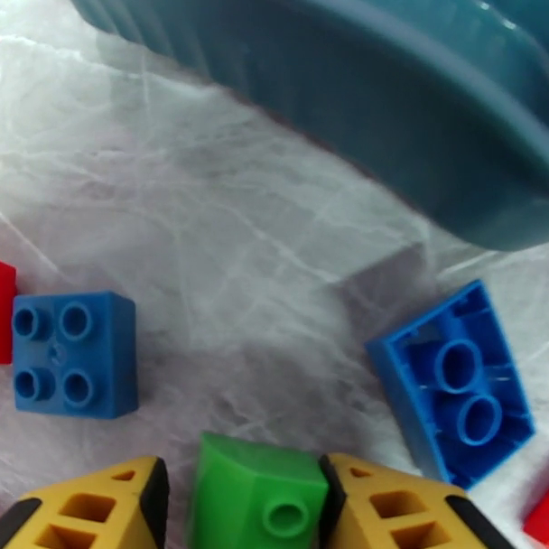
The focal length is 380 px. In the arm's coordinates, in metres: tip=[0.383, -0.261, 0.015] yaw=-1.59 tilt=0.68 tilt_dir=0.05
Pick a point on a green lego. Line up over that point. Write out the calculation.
Green lego: pixel (255, 491)
Spot straight below the gripper: (252, 469)
Gap right in the image ≈ 0.001 m
Gap up in the image ≈ 0.001 m
Image right, in the arm's axes = (cos(yaw), sin(yaw)) = (cos(-1.59), sin(-1.59)) = (-0.019, -1.000)
Image up, in the arm's axes = (-sin(yaw), cos(yaw)) = (1.000, -0.019)
Move = gap right * image right + gap up * image up = 0.001 * (-0.019, -1.000) + 0.001 * (1.000, -0.019) = (0.001, -0.001) m
New position = tip + move = (0.383, -0.261) + (0.001, -0.001) = (0.384, -0.262) m
Distance to move = sqrt(0.001^2 + (-0.001)^2) = 0.001 m
Lined up already (within 0.02 m)? 0.001 < 0.02, so yes
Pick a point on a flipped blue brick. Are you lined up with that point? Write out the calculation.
Flipped blue brick: pixel (451, 384)
Spot straight below the gripper: (252, 469)
Gap right in the image ≈ 0.049 m
Gap up in the image ≈ 0.021 m
Image right, in the arm's axes = (cos(yaw), sin(yaw)) = (cos(-1.59), sin(-1.59)) = (-0.019, -1.000)
Image up, in the arm's axes = (-sin(yaw), cos(yaw)) = (1.000, -0.019)
Move = gap right * image right + gap up * image up = 0.049 * (-0.019, -1.000) + 0.021 * (1.000, -0.019) = (0.020, -0.049) m
New position = tip + move = (0.383, -0.261) + (0.020, -0.049) = (0.403, -0.310) m
Distance to move = sqrt(0.020^2 + (-0.049)^2) = 0.053 m
Lined up (within 0.02 m)? 0.053 >= 0.02, so no
